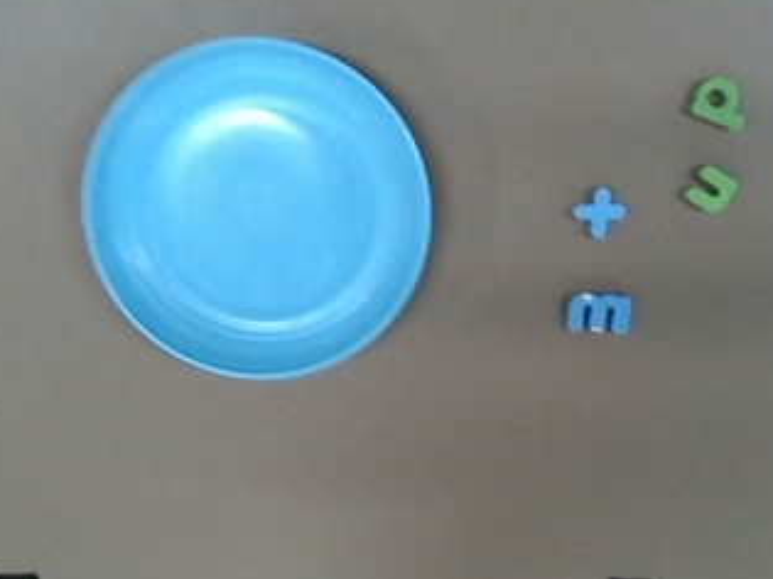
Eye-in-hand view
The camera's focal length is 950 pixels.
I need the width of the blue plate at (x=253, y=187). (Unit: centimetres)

19.9 centimetres

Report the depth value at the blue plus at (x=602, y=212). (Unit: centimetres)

It's about 56.2 centimetres away.

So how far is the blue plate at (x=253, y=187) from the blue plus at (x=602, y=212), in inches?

Straight line: 8.1 inches.

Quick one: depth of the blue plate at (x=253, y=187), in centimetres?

The camera is 56.2 centimetres from the blue plate at (x=253, y=187).

